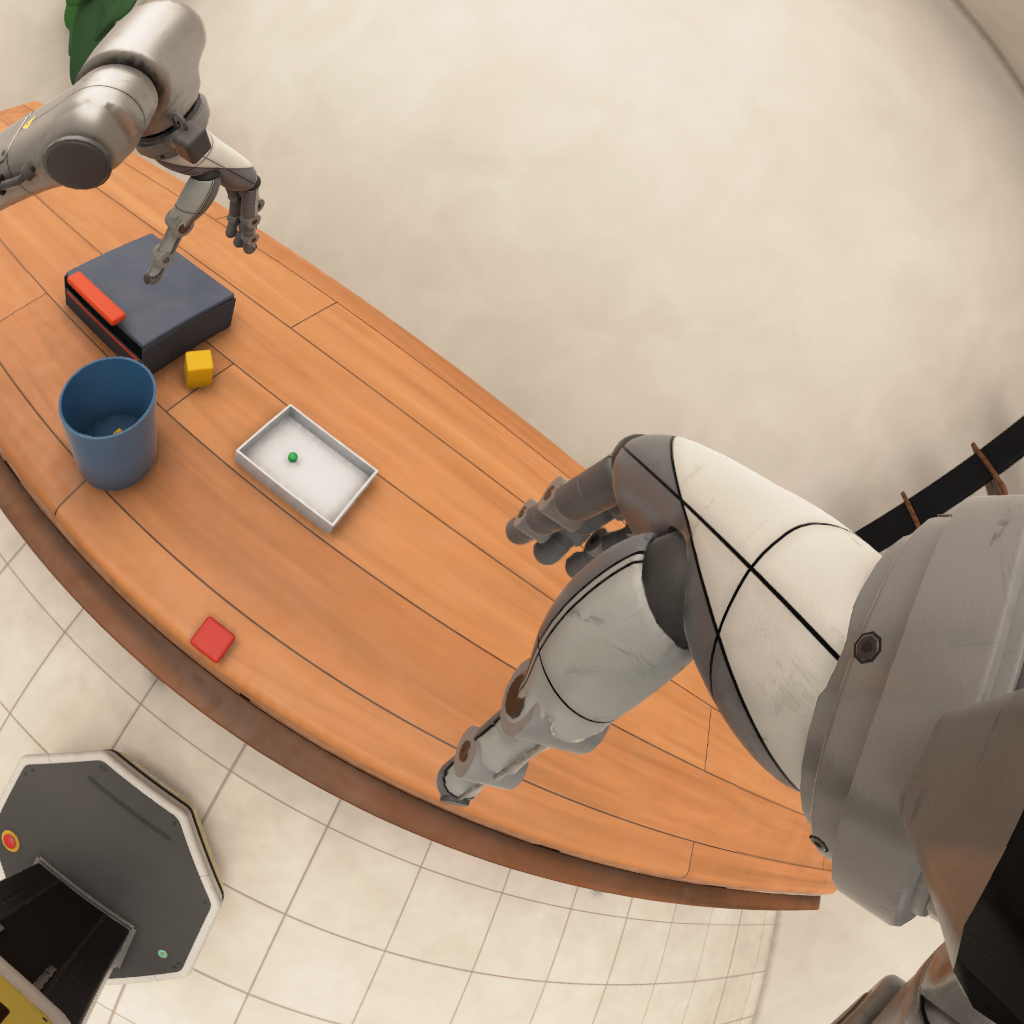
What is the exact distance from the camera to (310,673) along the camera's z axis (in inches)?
14.99

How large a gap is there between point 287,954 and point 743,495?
4.732 feet

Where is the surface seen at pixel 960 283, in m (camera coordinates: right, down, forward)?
(1.791, -0.912, 0.989)

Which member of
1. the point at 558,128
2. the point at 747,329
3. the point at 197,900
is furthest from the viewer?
the point at 747,329

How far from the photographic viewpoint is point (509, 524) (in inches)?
8.67

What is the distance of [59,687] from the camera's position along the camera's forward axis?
68.6 cm

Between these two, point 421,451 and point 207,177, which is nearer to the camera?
point 207,177

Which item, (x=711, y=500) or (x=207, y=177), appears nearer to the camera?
(x=711, y=500)

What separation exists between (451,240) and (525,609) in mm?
1688

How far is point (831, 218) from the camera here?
1109 mm

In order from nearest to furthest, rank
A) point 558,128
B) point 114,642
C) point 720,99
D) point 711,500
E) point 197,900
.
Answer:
point 711,500 → point 197,900 → point 114,642 → point 720,99 → point 558,128

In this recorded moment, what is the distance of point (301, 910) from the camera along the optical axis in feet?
2.512

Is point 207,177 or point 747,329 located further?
point 747,329

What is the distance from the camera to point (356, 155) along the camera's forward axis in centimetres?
145.3

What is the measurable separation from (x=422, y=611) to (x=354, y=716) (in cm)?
14.2

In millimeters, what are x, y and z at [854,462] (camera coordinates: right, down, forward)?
(1612, -233, 1695)

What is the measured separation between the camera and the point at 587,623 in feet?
0.290

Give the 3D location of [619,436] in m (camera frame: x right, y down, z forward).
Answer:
(0.503, -0.354, 2.057)

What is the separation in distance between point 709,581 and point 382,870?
4.538 ft

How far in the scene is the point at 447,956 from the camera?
2.838 ft

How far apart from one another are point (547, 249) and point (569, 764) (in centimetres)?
173.3

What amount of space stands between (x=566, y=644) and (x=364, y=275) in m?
2.224

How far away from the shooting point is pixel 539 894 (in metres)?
1.122
